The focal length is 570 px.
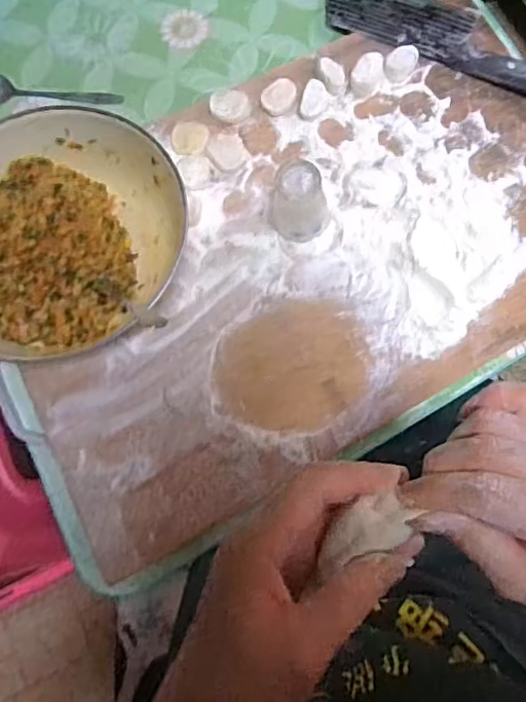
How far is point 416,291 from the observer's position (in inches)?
19.71

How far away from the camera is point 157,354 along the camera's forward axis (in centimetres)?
52.6

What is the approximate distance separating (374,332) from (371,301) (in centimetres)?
2.8

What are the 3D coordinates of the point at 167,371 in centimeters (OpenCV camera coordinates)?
(-7.7, 1.2, 52.3)

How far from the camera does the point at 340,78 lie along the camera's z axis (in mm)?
530

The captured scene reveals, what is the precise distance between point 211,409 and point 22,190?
0.242m

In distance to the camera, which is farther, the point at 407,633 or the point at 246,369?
the point at 246,369

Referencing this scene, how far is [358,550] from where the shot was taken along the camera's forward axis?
26.5cm

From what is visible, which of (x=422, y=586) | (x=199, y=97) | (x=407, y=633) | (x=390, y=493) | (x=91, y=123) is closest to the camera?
(x=390, y=493)

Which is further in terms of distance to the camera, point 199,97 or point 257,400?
point 199,97

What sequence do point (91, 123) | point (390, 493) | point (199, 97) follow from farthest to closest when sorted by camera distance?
1. point (199, 97)
2. point (91, 123)
3. point (390, 493)

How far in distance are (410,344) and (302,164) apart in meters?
0.185

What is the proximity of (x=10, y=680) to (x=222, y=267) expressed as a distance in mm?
804

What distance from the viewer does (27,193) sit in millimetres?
499

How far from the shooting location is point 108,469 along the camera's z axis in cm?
51.7

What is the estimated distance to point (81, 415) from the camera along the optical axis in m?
0.525

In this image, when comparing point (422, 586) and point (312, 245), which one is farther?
point (312, 245)

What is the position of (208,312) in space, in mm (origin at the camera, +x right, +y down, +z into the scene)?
(-45, -39, 524)

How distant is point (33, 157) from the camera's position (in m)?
0.512

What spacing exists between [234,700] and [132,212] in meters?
0.409

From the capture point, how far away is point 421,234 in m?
0.500

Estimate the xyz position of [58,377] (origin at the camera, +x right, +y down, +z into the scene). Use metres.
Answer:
(-0.167, 0.015, 0.530)
